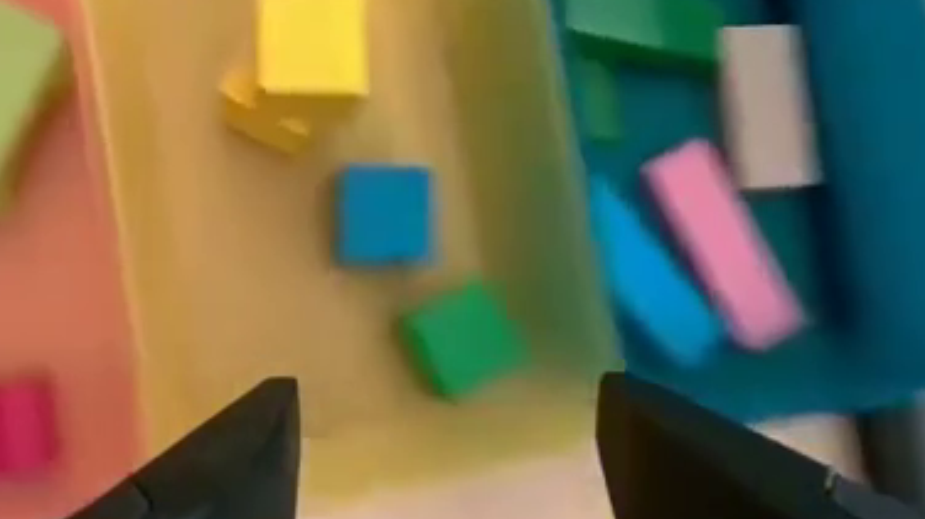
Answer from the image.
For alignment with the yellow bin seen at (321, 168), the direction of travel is left.
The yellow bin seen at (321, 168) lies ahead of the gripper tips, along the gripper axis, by 0.18 metres.
